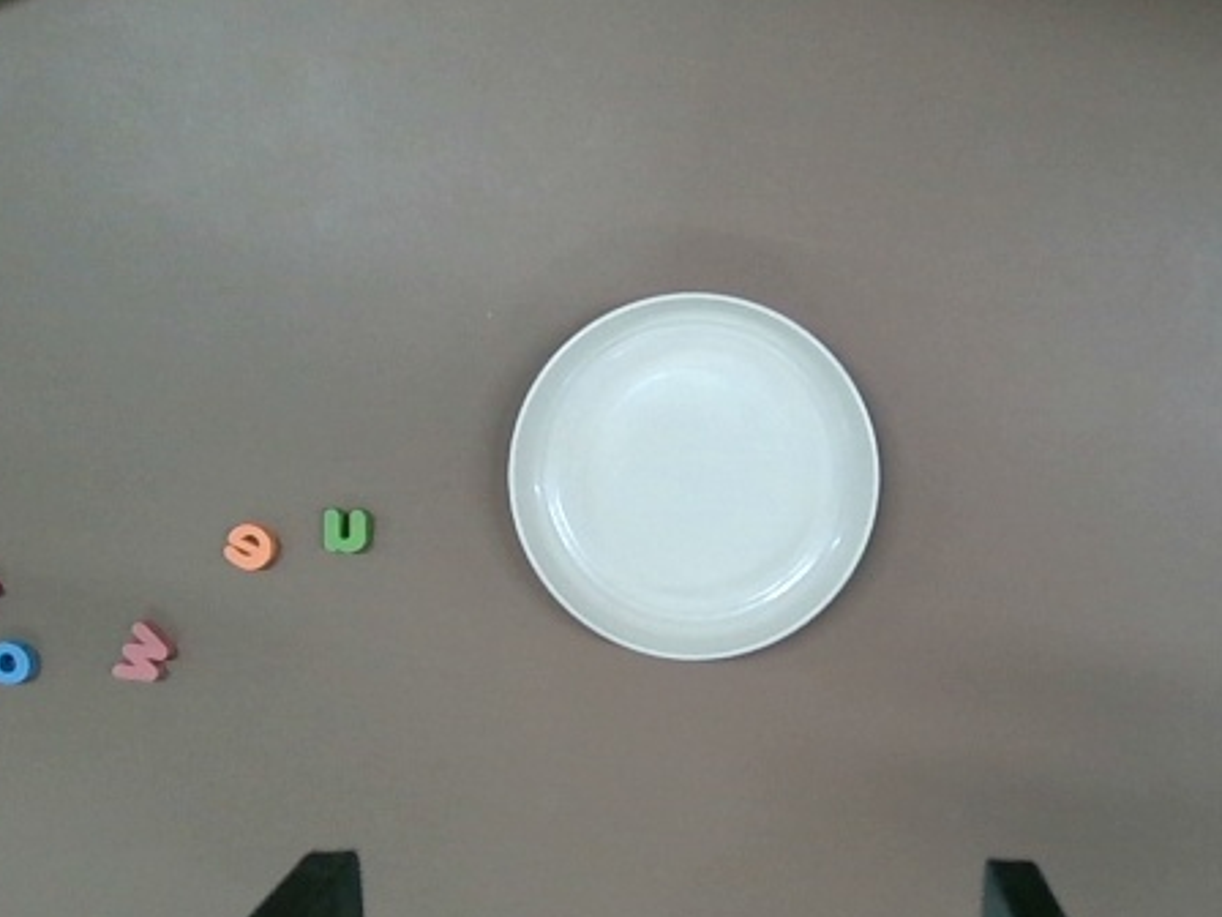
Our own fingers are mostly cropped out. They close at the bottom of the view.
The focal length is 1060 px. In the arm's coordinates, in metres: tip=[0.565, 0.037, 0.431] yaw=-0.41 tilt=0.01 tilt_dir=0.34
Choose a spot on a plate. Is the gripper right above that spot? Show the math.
Plate: pixel (694, 454)
Spot straight below the gripper: (720, 521)
Offset right in the picture ≈ -0.014 m
Offset up in the picture ≈ 0.037 m
Picture right, in the arm's axes = (cos(yaw), sin(yaw)) = (cos(-0.41), sin(-0.41)) = (0.917, -0.399)
Picture up, in the arm's axes = (-sin(yaw), cos(yaw)) = (0.399, 0.917)
Move = offset right × picture right + offset up × picture up = -0.014 × (0.917, -0.399) + 0.037 × (0.399, 0.917) = (0.002, 0.040) m
Target = tip + move = (0.565, 0.037) + (0.002, 0.040) = (0.567, 0.077) m
Distance to move = √(0.002² + 0.040²) = 0.040 m
Lined up (within 0.02 m)? 0.040 ≥ 0.02, so no
